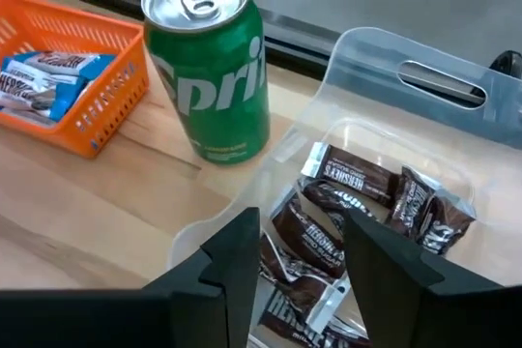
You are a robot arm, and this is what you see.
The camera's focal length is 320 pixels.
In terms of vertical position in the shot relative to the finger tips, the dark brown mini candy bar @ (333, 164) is further up.
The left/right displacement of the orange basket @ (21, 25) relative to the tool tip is 10 inches to the left.
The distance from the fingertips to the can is 4 inches.
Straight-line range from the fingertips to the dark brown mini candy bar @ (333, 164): 5 inches.
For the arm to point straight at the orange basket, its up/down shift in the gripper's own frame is 3 inches up.
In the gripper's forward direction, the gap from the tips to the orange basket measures 9 inches.
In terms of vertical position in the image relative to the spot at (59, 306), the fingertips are further up.
